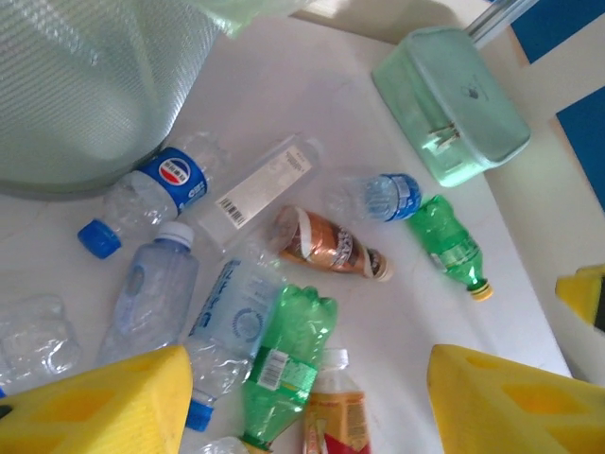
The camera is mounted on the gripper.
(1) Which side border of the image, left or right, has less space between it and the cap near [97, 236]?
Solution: left
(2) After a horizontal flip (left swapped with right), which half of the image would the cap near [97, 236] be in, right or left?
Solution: right
